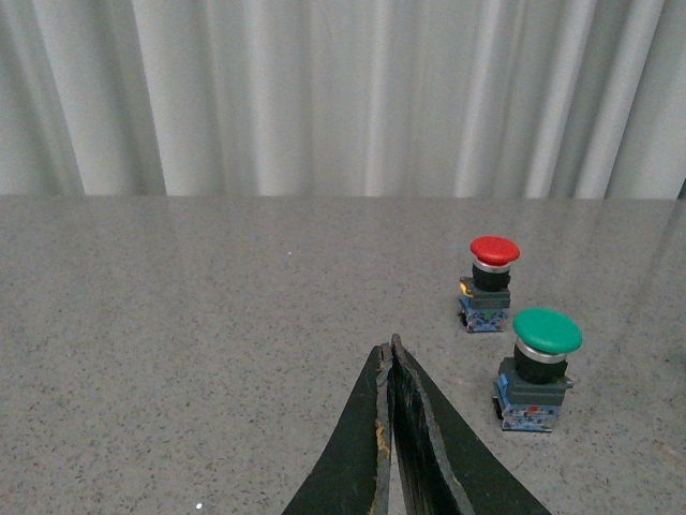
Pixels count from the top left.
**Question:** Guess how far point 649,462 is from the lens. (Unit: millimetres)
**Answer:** 251

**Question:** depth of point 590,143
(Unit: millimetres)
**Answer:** 613

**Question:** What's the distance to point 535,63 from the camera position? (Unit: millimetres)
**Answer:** 575

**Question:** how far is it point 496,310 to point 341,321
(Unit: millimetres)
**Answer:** 131

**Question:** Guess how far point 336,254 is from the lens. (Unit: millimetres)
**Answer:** 491

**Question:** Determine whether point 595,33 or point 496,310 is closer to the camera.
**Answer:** point 496,310

